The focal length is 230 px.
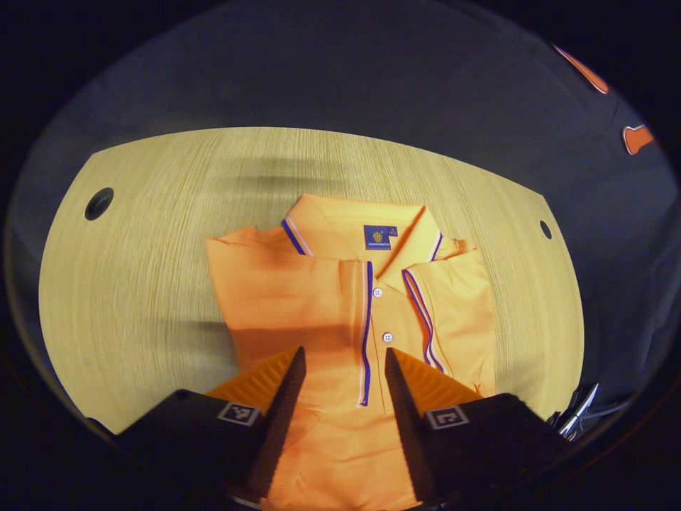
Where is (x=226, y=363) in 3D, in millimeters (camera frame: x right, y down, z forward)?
(-100, 106, 159)

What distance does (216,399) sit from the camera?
6.8cm

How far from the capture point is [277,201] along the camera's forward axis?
0.233 meters

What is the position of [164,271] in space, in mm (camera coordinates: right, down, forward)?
(-173, 17, 174)

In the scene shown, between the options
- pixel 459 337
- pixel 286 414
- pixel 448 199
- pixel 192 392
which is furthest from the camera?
pixel 448 199

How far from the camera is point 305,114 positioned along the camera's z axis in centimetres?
25.7

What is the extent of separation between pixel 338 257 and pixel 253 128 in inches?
10.23

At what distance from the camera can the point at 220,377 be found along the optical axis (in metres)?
0.152

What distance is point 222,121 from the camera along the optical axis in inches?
9.61

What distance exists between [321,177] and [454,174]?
9.23 inches

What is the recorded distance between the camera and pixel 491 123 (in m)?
0.233

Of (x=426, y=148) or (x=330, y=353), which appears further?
(x=426, y=148)

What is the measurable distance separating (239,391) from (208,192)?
22.6 centimetres

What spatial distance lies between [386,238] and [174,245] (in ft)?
0.738

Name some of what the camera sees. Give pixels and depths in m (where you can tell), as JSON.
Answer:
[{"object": "wooden table", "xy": [127, 284]}, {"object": "orange polo shirt", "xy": [319, 305], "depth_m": 0.189}]

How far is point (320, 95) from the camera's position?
220mm

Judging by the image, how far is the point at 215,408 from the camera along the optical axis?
6.1 centimetres

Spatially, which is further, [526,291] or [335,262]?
[526,291]
